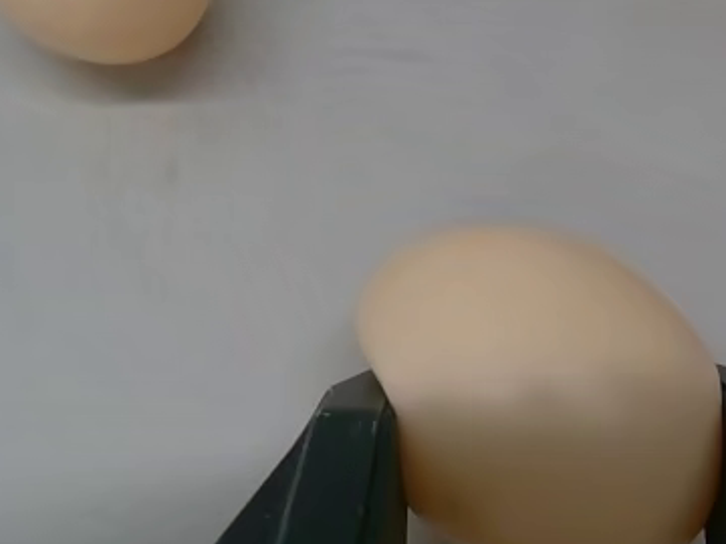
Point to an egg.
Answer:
(543, 403)

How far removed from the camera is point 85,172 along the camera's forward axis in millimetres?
132

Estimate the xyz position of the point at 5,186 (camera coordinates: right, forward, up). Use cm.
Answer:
(-5.4, 13.1, 1.3)

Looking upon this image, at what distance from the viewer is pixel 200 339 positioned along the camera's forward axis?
4.49 inches

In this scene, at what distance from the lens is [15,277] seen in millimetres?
122

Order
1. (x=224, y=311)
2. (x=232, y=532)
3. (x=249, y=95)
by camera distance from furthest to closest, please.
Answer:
(x=249, y=95) → (x=224, y=311) → (x=232, y=532)

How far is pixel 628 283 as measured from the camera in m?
0.086

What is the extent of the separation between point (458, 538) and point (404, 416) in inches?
0.59

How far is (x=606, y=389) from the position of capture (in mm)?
77

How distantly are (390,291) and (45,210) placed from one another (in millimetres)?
62

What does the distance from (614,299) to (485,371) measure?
0.66 inches

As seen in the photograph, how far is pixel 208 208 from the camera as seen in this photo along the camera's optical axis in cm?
12.7

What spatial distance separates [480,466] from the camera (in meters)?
0.079

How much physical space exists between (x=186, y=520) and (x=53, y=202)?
5.8 centimetres

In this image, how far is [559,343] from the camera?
79 millimetres

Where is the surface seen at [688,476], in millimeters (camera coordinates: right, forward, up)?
(34, 78, -21)

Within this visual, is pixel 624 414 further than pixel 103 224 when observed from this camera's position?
No

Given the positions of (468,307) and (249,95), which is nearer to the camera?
(468,307)
